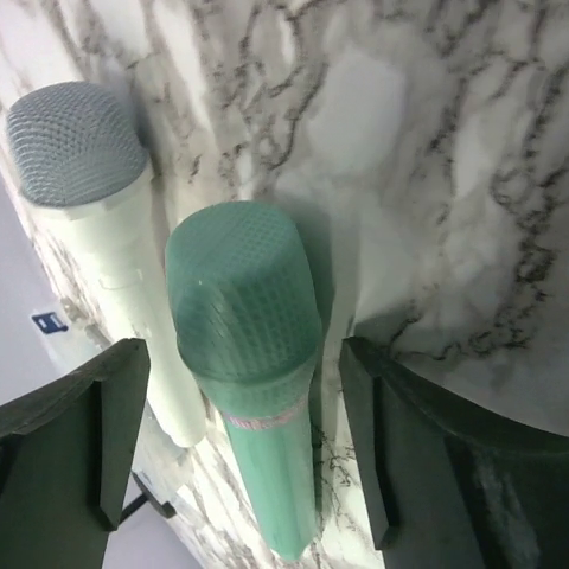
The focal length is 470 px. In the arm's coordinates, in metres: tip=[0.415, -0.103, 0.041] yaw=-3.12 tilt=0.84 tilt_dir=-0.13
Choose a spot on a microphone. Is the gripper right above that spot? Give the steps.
Microphone: pixel (83, 162)
Going straight down, the gripper lands at: (244, 348)
Error right in the picture: about -0.070 m
Error up in the picture: about 0.042 m
Picture right, in the arm's axes = (cos(yaw), sin(yaw)) = (cos(-3.12), sin(-3.12)) = (-1.000, -0.022)
Picture up, in the arm's axes = (-sin(yaw), cos(yaw)) = (0.022, -1.000)
Move = error right * picture right + error up * picture up = -0.070 * (-1.000, -0.022) + 0.042 * (0.022, -1.000) = (0.071, -0.040) m
Goal = tip + move = (0.415, -0.103) + (0.071, -0.040) = (0.486, -0.143) m
Length of the move = sqrt(0.071^2 + (-0.040)^2) = 0.081 m
Lined up (within 0.02 m)? 0.081 >= 0.02, so no
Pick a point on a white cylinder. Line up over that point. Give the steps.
White cylinder: pixel (107, 234)
Going straight down, the gripper lands at: (244, 348)
Error right in the picture: about -0.068 m
Error up in the picture: about 0.012 m
Picture right, in the arm's axes = (cos(yaw), sin(yaw)) = (cos(-3.12), sin(-3.12)) = (-1.000, -0.022)
Picture up, in the arm's axes = (-sin(yaw), cos(yaw)) = (0.022, -1.000)
Move = error right * picture right + error up * picture up = -0.068 * (-1.000, -0.022) + 0.012 * (0.022, -1.000) = (0.068, -0.011) m
Goal = tip + move = (0.415, -0.103) + (0.068, -0.011) = (0.483, -0.114) m
Length of the move = sqrt(0.068^2 + (-0.011)^2) = 0.069 m
Already lined up (within 0.02 m)? 0.069 >= 0.02, so no
